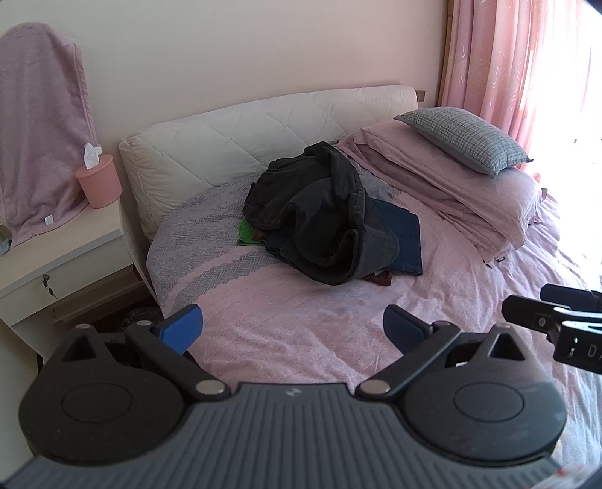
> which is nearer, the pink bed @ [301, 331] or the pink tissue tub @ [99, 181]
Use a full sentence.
The nearer to the camera, of the pink bed @ [301, 331] and the pink tissue tub @ [99, 181], is the pink bed.
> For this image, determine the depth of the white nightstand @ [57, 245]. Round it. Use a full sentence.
Seen from the camera, the white nightstand @ [57, 245] lies at a depth of 62 centimetres.
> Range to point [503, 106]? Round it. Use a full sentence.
Along the camera's viewing axis, point [503, 106] is 128 centimetres out.
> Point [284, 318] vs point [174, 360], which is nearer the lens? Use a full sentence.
Between point [284, 318] and point [174, 360], the one that comes first in depth is point [174, 360].
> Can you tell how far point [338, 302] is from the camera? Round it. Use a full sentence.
The photo places point [338, 302] at a depth of 64 centimetres.
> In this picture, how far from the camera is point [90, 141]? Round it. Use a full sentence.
Point [90, 141] sits 71 centimetres from the camera.
